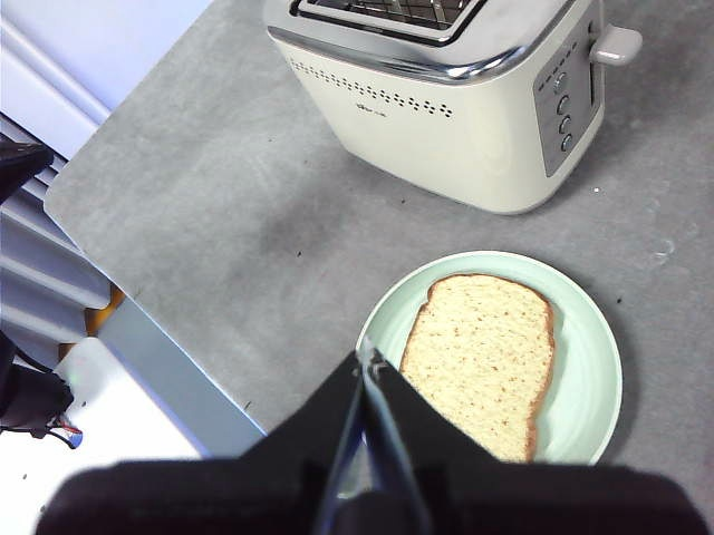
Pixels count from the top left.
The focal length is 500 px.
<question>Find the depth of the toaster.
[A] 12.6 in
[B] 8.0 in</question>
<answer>[A]</answer>
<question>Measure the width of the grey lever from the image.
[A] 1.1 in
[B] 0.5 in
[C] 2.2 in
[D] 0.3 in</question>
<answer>[A]</answer>
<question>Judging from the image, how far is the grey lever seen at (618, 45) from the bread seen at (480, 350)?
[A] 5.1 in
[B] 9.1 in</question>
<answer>[B]</answer>
